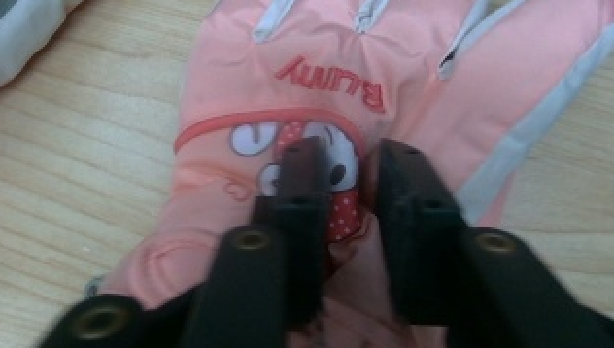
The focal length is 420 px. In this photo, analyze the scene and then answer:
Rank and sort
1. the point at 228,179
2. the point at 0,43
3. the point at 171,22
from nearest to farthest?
the point at 228,179, the point at 0,43, the point at 171,22

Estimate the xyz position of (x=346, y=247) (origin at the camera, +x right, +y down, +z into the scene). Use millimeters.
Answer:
(9, 17, 98)

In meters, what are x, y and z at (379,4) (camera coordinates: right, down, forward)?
(0.023, -0.053, 0.131)

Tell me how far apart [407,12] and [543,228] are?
0.08 m

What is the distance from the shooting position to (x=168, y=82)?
5.69 inches

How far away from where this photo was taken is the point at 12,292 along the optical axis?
119mm

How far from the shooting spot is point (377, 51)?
0.389ft

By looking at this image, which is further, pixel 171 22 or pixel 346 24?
pixel 171 22

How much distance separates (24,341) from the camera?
0.12 meters

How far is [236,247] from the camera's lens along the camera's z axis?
6.9cm

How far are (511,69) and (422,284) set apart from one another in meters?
0.07

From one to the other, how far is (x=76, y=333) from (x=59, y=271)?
80mm

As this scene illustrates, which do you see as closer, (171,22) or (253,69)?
(253,69)

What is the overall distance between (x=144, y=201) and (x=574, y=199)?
13.7cm

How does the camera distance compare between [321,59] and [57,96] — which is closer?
[321,59]

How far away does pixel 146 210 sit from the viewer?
129 mm

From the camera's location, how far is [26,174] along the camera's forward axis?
0.429ft

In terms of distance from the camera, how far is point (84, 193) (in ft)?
0.42

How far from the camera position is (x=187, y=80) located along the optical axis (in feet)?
0.43

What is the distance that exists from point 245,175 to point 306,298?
38mm

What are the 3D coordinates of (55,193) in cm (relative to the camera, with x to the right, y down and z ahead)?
(-7.7, 0.6, 12.9)

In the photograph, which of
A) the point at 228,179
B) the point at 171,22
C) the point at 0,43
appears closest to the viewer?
the point at 228,179

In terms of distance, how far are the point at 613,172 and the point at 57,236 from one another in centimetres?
17.8
